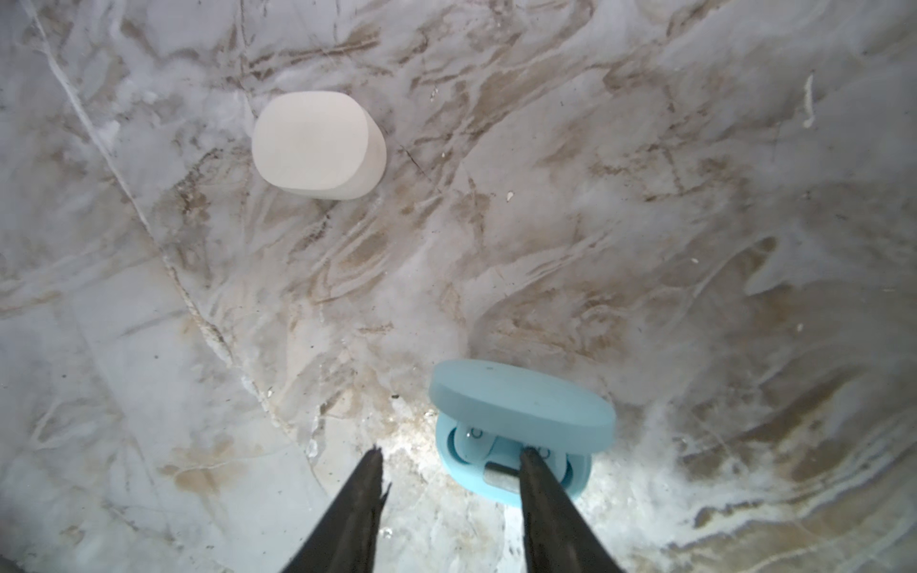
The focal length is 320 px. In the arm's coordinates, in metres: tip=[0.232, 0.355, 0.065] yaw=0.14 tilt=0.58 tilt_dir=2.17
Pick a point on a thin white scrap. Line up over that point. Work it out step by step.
Thin white scrap: pixel (807, 102)
Going straight down, the gripper lands at: (474, 429)
Gap right in the picture ≈ 0.119 m
Gap up in the picture ≈ 0.114 m
Picture right, in the arm's axes = (cos(yaw), sin(yaw)) = (cos(0.14), sin(0.14)) = (0.990, 0.140)
Picture up, in the arm's axes = (-sin(yaw), cos(yaw)) = (-0.140, 0.990)
Move = gap right × picture right + gap up × picture up = 0.119 × (0.990, 0.140) + 0.114 × (-0.140, 0.990) = (0.102, 0.130) m
Target = tip + move = (0.232, 0.355) + (0.102, 0.130) = (0.334, 0.485) m
Length of the move = √(0.102² + 0.130²) = 0.165 m
Lined up before the move (within 0.02 m)? 0.165 ≥ 0.02, so no
